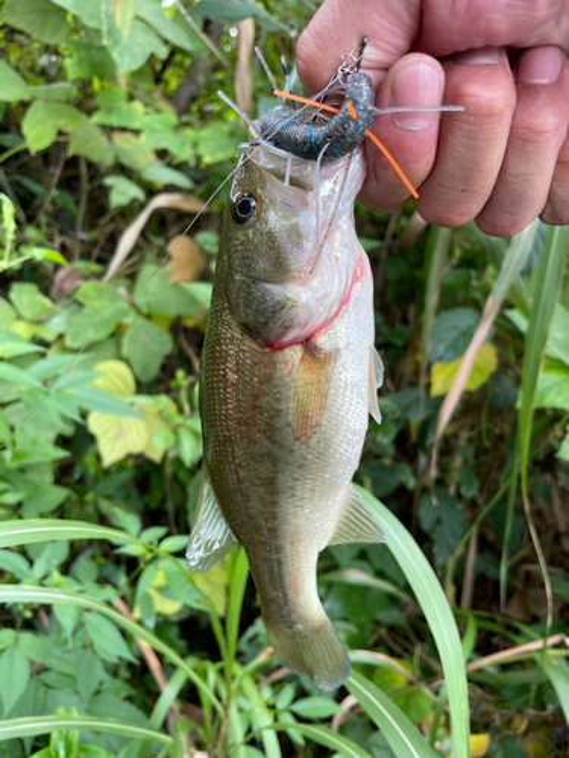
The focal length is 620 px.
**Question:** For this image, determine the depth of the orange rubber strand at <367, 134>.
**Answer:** 7.1 inches

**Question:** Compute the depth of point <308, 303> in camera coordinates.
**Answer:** 8.1 inches

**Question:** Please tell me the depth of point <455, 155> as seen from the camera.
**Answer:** 8.0 inches

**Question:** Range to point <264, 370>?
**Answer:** 8.2 inches

